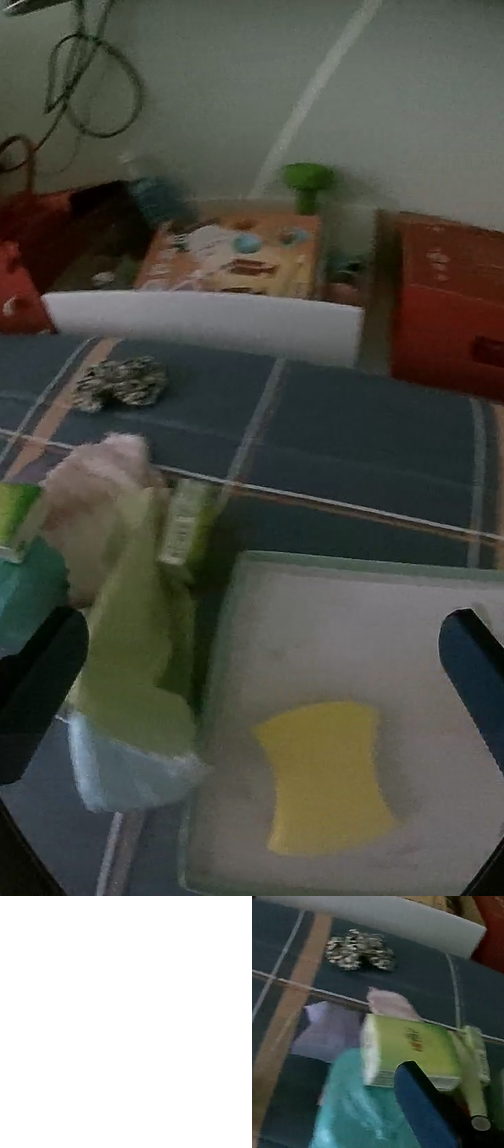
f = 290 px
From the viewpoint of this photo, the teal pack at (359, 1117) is 171 mm away.
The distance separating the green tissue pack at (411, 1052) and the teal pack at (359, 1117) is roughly 50 mm.
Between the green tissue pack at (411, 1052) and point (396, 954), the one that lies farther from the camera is point (396, 954).
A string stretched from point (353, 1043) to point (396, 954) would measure 204 mm.
